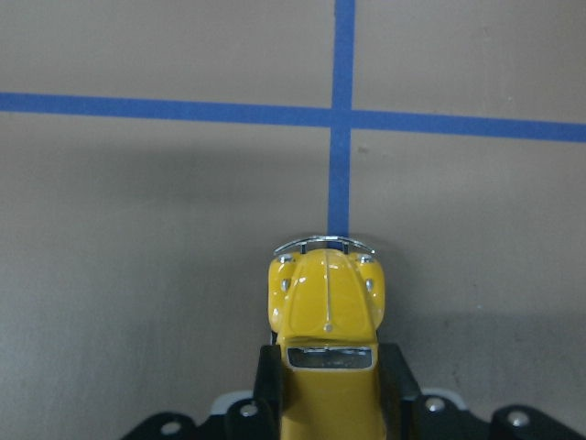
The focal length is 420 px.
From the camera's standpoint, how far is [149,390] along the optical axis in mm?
187

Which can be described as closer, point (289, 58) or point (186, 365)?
point (186, 365)

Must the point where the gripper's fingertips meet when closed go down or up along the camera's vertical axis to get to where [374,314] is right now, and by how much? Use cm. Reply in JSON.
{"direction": "up", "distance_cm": 2.3}

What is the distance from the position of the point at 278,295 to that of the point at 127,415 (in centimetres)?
9.1

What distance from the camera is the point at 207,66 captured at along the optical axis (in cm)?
21.4

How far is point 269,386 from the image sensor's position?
0.13 m

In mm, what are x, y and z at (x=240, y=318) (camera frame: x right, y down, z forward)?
(-25, 44, 193)

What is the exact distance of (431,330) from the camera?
0.636 ft

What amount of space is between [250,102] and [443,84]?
9.8 centimetres

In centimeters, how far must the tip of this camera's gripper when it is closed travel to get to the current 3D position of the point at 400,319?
5.1

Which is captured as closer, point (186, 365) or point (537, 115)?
point (186, 365)

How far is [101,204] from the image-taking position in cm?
20.0

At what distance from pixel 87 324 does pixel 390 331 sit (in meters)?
0.14

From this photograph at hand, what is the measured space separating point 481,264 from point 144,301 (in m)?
0.16

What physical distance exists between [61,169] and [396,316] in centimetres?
17.3

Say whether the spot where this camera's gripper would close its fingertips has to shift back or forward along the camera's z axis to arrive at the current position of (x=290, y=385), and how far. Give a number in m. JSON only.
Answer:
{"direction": "back", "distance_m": 0.022}

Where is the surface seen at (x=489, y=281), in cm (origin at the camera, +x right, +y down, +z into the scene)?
(9.0, 2.8, 19.8)

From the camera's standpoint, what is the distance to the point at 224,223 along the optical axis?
7.88 inches

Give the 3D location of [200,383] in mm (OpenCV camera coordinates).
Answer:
(-42, 72, 188)

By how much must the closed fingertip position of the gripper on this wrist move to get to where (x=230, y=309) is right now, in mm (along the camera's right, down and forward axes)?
(-42, -18, 33)

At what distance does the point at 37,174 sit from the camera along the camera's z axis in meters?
0.20

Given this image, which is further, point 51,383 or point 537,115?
point 537,115

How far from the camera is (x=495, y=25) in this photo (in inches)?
8.70

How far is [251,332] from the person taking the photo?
192 millimetres

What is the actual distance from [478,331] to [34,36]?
261 mm
